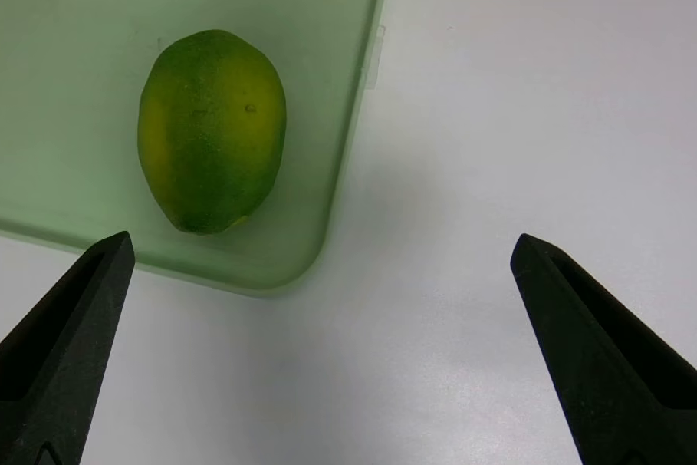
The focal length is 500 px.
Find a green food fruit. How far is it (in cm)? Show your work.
Location: (214, 113)
Edge pixels: (212, 30), (212, 232)
Size in pixels = 232 - 30 = 202 px
True size ≈ 8.0 cm
Distance = focal length * true size / size in pixels = 500 * 8.0 / 202 = 19.8 cm
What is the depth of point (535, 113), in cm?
22.8
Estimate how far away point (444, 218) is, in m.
0.24
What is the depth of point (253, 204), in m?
0.21
